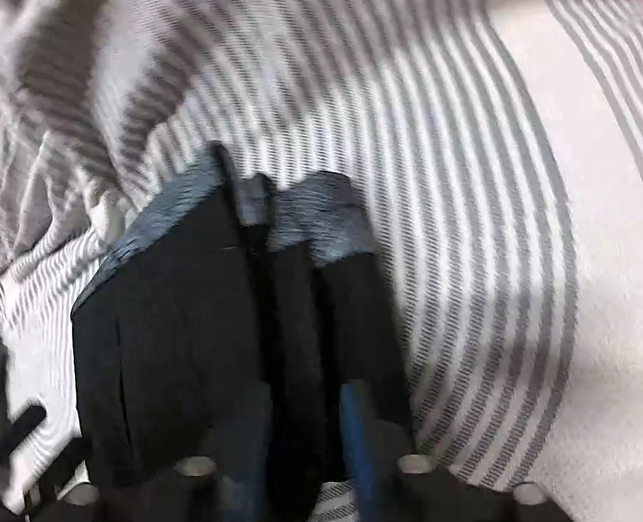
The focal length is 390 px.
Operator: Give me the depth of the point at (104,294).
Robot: roughly 241 millimeters
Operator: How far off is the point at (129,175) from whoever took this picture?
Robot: roughly 326 millimeters
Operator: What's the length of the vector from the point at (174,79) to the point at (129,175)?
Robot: roughly 116 millimeters
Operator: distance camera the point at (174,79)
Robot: roughly 253 millimeters
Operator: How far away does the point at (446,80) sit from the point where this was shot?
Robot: roughly 228 millimeters
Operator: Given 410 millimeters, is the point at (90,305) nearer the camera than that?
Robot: yep
